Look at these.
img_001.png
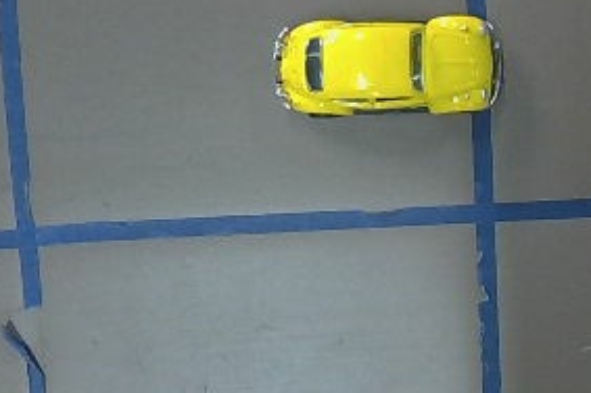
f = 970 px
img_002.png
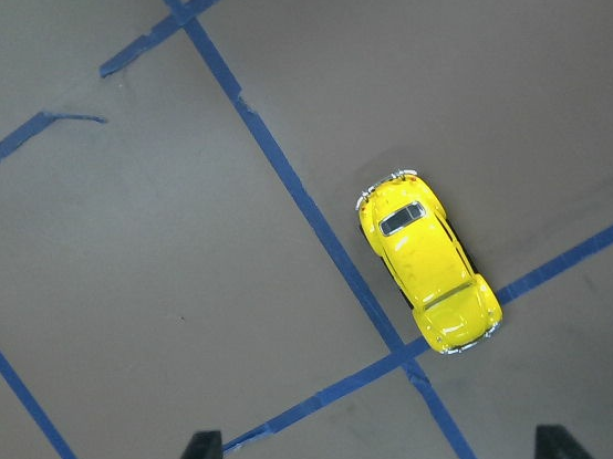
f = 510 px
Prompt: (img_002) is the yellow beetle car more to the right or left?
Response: right

